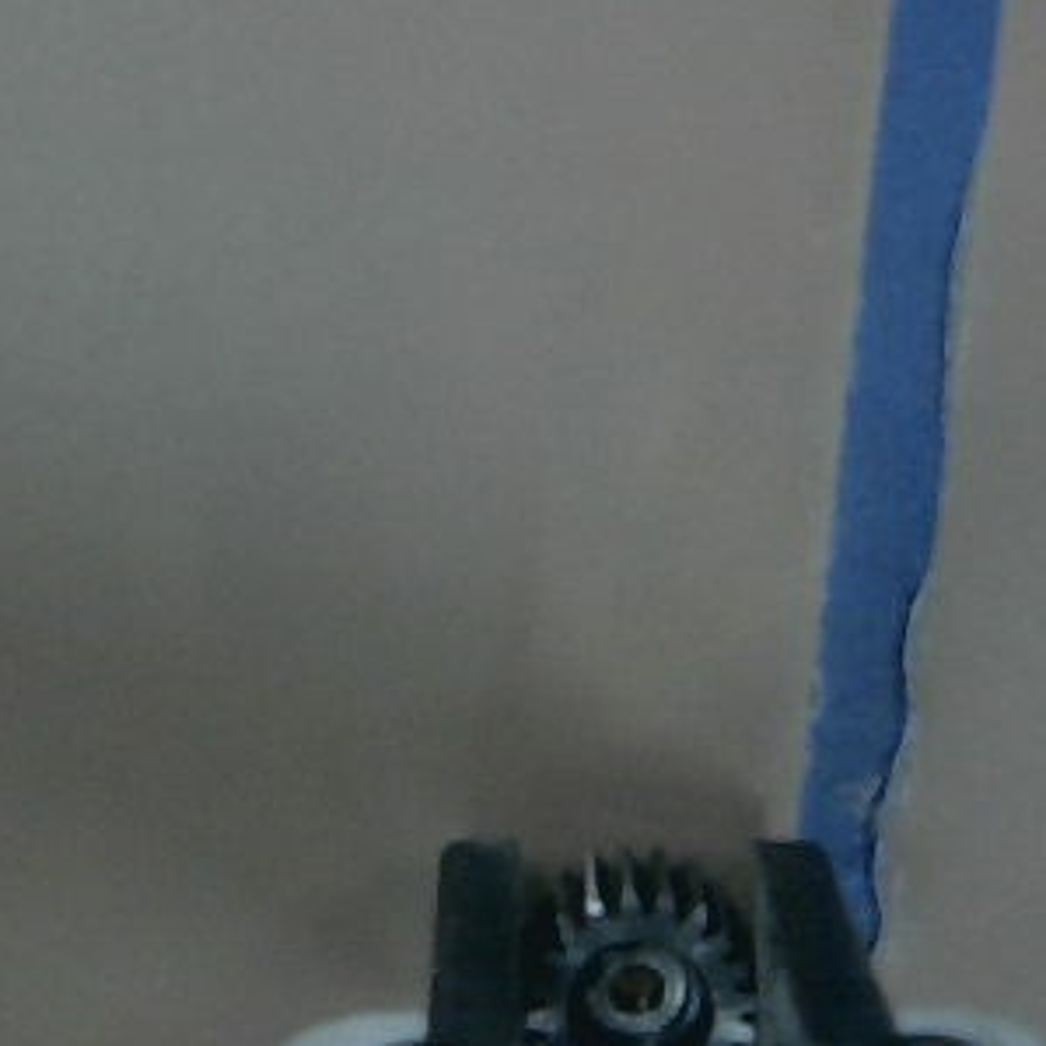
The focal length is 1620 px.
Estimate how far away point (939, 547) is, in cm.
15.4
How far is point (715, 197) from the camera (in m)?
0.15
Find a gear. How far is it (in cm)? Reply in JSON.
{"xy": [641, 1019], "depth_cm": 14.9}
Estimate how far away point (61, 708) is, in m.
0.16
